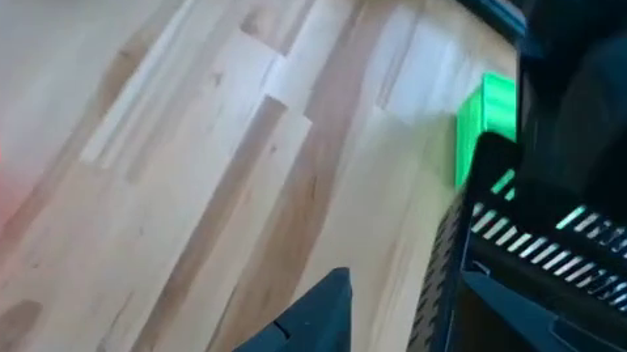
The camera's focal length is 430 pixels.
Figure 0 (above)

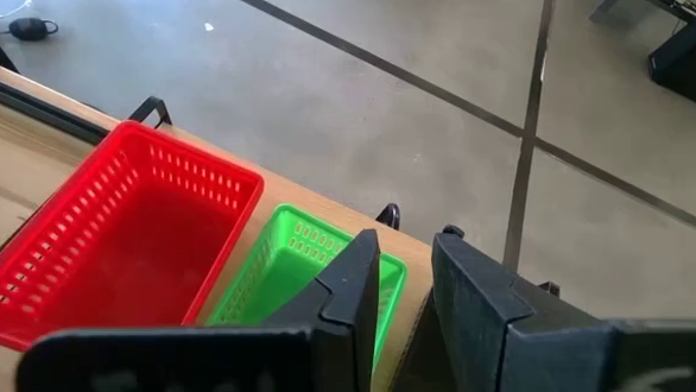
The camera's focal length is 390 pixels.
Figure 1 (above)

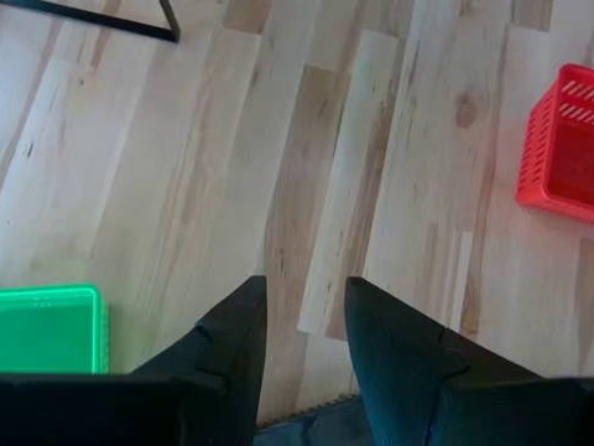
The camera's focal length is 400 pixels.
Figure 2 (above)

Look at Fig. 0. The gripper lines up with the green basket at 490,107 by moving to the right.
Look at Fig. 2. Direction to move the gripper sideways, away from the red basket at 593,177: left.
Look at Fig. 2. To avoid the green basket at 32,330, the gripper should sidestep right.
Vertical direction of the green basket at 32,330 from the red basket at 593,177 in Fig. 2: down
